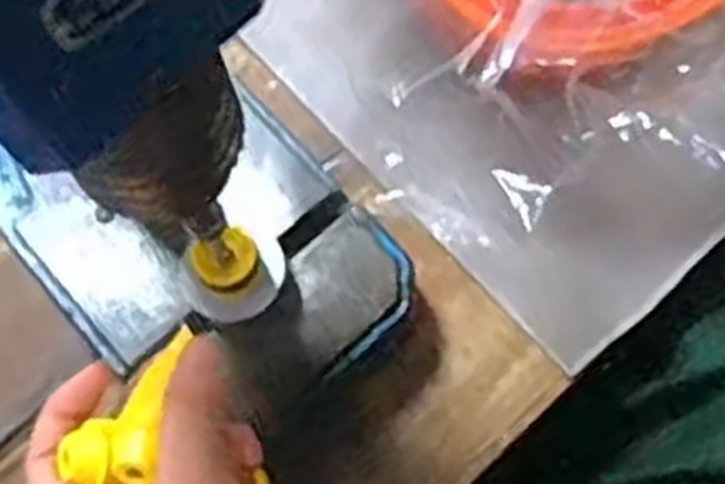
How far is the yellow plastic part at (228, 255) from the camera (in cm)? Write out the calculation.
Endpoints: (196, 279), (256, 244)
Physical size ≈ 2.7 cm
Apparent size = √((256 - 196)² + (279 - 244)²) = 69 px
Focal length ≈ 1130 px
Depth = focal length × physical size / apparent size = 1130 × 2.7 / 69 = 44.2 cm
